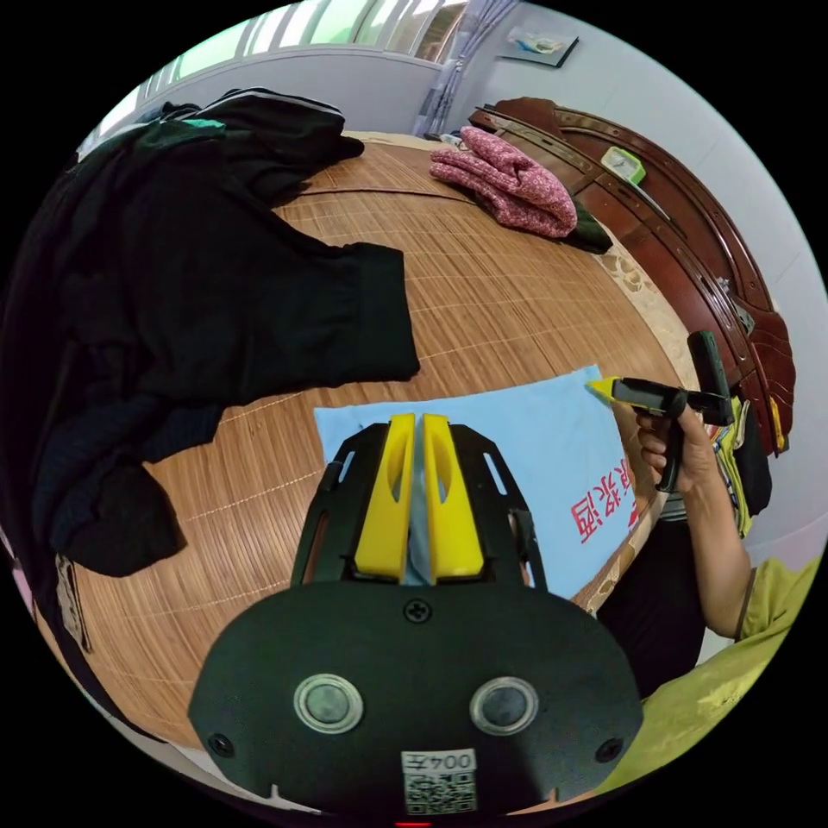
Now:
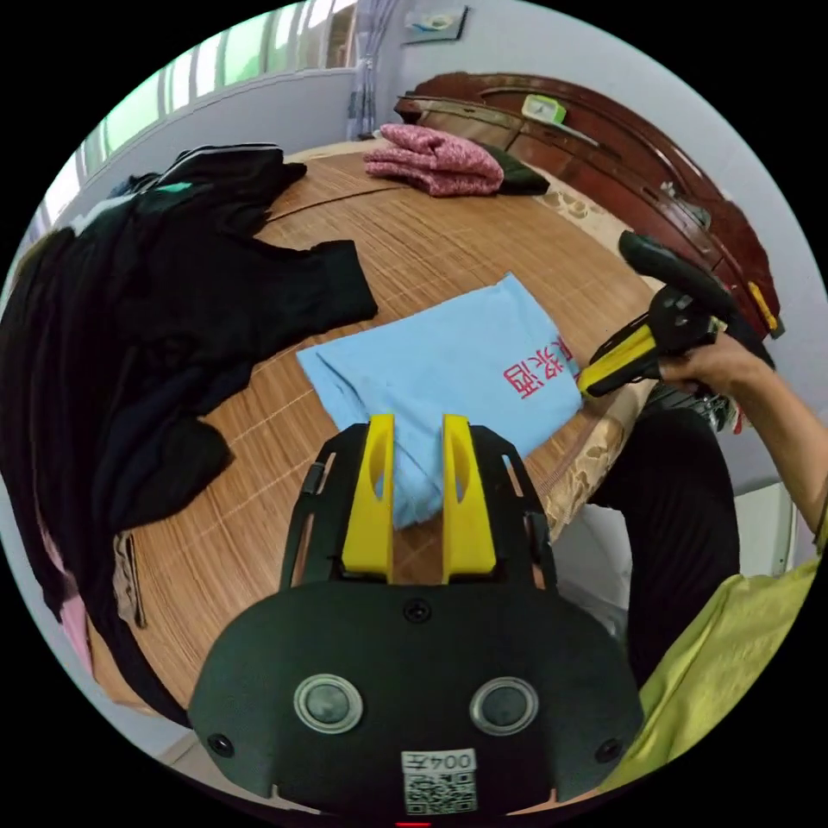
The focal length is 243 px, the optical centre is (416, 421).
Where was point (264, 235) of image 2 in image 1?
[290, 209]
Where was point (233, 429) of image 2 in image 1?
[186, 504]
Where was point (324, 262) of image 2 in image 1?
[360, 270]
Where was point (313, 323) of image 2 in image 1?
[322, 370]
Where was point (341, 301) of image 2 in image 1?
[369, 341]
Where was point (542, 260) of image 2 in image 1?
[601, 339]
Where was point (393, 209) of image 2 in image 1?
[454, 225]
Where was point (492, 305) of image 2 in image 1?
[558, 402]
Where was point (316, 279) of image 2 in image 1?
[341, 295]
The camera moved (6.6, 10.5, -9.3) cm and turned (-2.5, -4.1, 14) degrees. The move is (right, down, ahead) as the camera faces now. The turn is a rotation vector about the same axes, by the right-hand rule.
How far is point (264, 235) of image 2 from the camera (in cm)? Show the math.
In image 1: (290, 209)
Lens distortion: too large to triangulate
Depth by eye ≈ 42.4 cm
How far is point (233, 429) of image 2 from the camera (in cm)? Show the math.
In image 1: (186, 504)
Lens distortion: too large to triangulate
Depth by eye ≈ 27.1 cm
